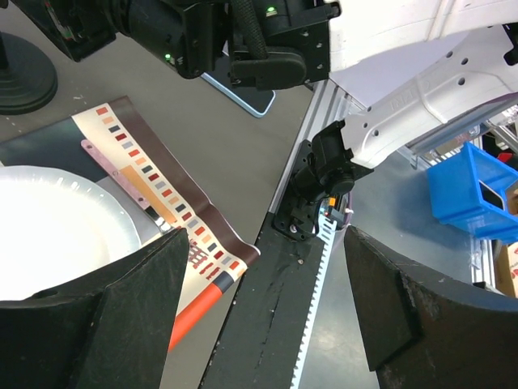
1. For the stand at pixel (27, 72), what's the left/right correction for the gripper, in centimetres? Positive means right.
-29.3
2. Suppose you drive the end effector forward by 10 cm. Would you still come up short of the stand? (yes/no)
yes
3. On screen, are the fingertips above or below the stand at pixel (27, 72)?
below
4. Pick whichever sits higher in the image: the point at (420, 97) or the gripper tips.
the point at (420, 97)
